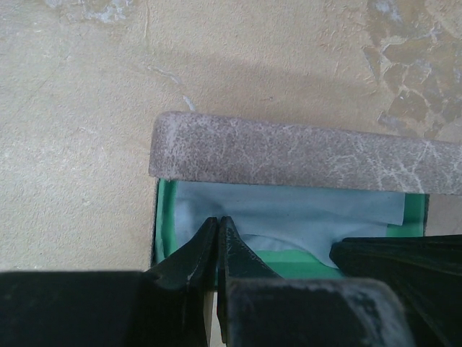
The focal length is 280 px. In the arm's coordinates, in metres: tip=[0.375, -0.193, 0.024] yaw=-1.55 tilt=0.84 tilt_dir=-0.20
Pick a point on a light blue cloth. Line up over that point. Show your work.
Light blue cloth: pixel (275, 217)
Going straight down, the gripper lands at: (216, 220)
Offset right in the image ≈ 0.031 m
Offset up in the image ≈ 0.002 m
Image right, in the arm's axes = (cos(yaw), sin(yaw)) = (cos(-1.55), sin(-1.55)) = (0.021, -1.000)
Image up, in the arm's axes = (-sin(yaw), cos(yaw)) = (1.000, 0.021)
Move = offset right * image right + offset up * image up = 0.031 * (0.021, -1.000) + 0.002 * (1.000, 0.021) = (0.003, -0.031) m
Goal = tip + move = (0.375, -0.193) + (0.003, -0.031) = (0.378, -0.224) m
Length of the move = sqrt(0.003^2 + (-0.031)^2) = 0.031 m
Already lined up (within 0.02 m)? 0.031 >= 0.02, so no
